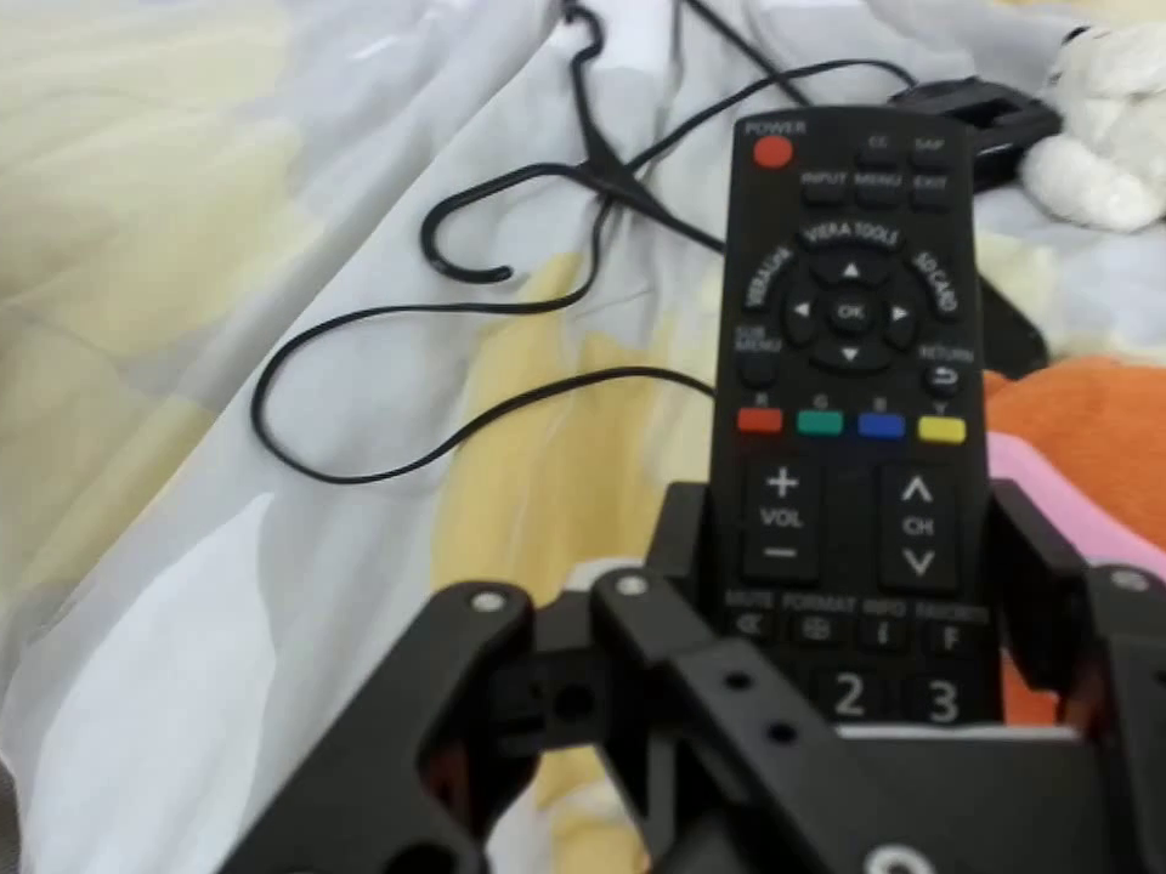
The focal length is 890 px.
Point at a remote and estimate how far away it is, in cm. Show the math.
Position in the image: (853, 406)
Edge pixels: (713, 422), (985, 413)
Size in the image = √((985 - 713)² + (422 - 413)²) = 272 px
True size ≈ 4.8 cm
Distance from the camera = focal length × true size / size in the image = 890 × 4.8 / 272 = 15.7 cm
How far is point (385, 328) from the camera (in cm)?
40.8
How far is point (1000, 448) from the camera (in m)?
0.29
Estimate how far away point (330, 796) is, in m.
0.08
